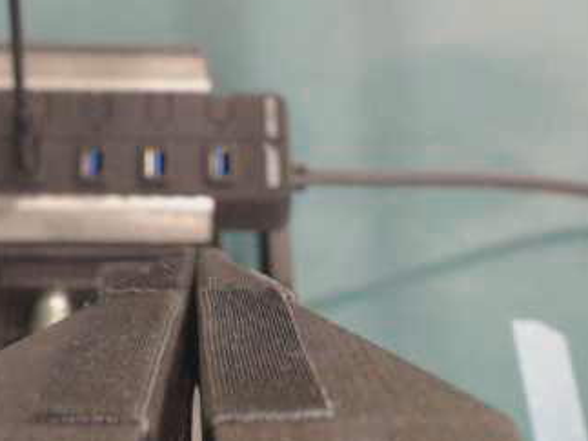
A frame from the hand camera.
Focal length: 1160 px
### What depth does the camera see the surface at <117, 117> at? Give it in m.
Its depth is about 0.375 metres.

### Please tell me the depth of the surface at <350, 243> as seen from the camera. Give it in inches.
I'd say 16.4 inches.

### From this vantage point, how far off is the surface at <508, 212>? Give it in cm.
I'd estimate 43.3 centimetres.

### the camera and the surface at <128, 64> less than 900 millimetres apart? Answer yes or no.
Yes

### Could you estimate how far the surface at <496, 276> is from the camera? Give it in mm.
That's 415 millimetres.

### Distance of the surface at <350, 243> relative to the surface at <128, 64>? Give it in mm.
They're about 101 millimetres apart.

